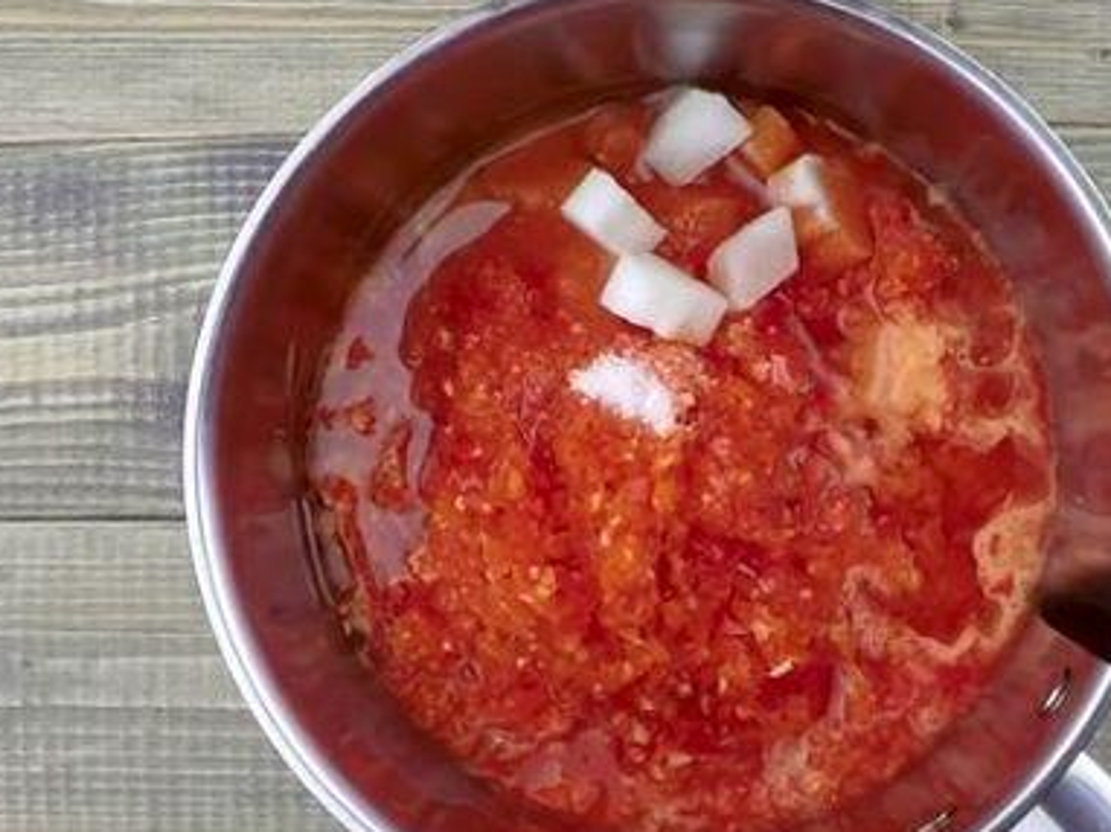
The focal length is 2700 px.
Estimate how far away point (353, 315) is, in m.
0.524
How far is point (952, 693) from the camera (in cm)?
51.9
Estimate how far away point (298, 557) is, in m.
0.518
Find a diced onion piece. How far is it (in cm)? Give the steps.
Location: (661, 298)
Opposite edges: (606, 280), (716, 321)
Size in the image = sqrt((716 - 606)^2 + (321 - 280)^2) = 117 px
Physical size ≈ 2.2 cm
Distance = focal length * physical size / size in the image = 2700 * 2.2 / 117 = 50.8 cm
